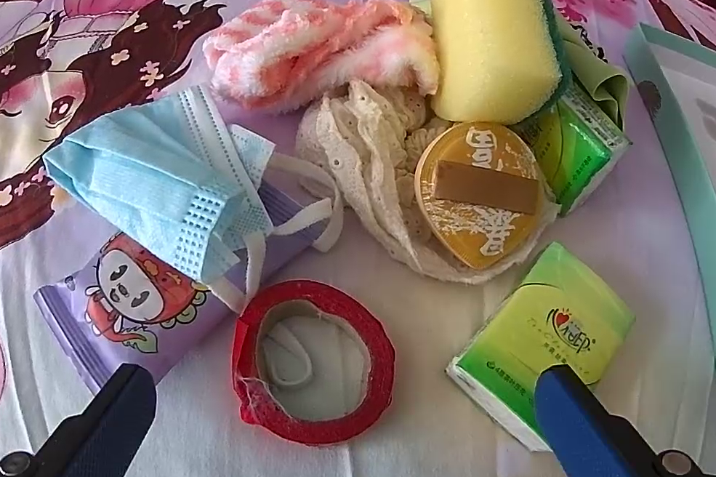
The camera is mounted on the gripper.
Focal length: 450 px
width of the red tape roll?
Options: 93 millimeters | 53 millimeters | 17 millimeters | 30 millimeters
53 millimeters
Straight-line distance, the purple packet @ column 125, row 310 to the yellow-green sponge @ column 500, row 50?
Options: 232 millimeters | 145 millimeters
145 millimeters
